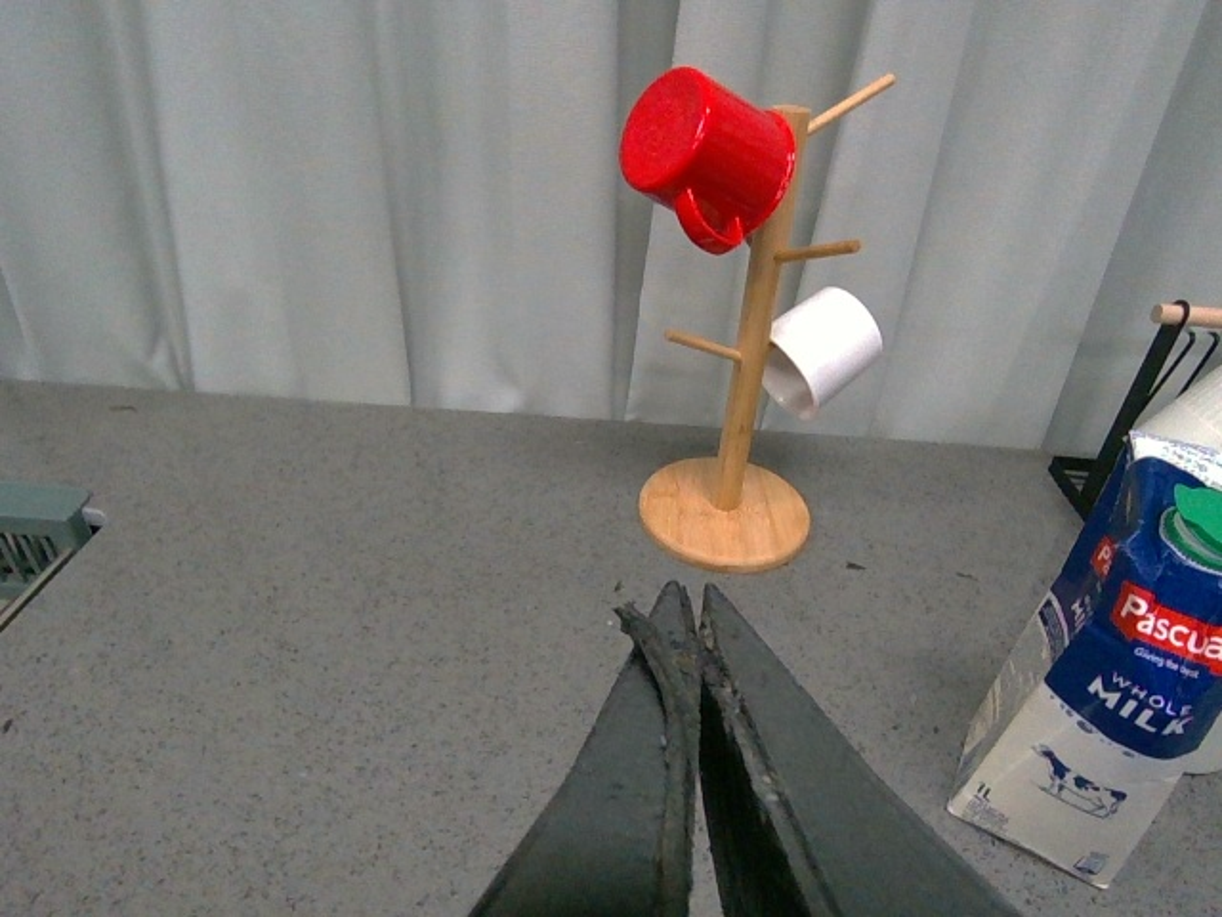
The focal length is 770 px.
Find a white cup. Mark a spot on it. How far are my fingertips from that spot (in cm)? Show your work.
Where the fingertips would meet: at (686, 608), depth ≈ 10.2 cm
White cup: at (825, 339), depth ≈ 50.2 cm
Forward = object depth - fingertip depth = 50.2 - 10.2 = 40.0 cm
Right of the fingertips ≈ 13.3 cm
Down from the fingertips ≈ -10.4 cm
Straight-line distance = √(forward² + right² + down²) = √(40.0² + 13.3² + (-10.4)²) = 43.4 cm
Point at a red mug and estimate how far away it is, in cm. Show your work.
Position in the image: (711, 153)
Edge pixels: (644, 94), (773, 211)
Size in pixels = √((773 - 644)² + (211 - 94)²) = 174 px
Actual size ≈ 9.3 cm
Distance = focal length × actual size / size in pixels = 770 × 9.3 / 174 = 41.2 cm
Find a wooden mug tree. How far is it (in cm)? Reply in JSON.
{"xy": [718, 511], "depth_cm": 57.6}
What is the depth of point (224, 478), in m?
0.59
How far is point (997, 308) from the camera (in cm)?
63.7
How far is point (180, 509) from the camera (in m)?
0.56
